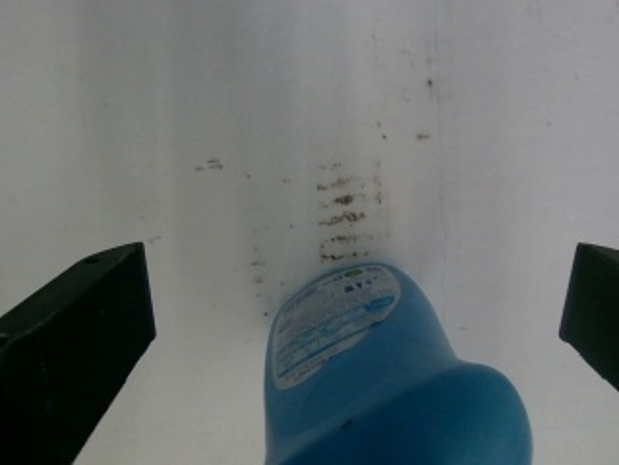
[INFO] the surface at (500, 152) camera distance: 0.25 meters
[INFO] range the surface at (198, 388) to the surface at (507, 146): 0.25 meters
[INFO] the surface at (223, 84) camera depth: 0.25 meters
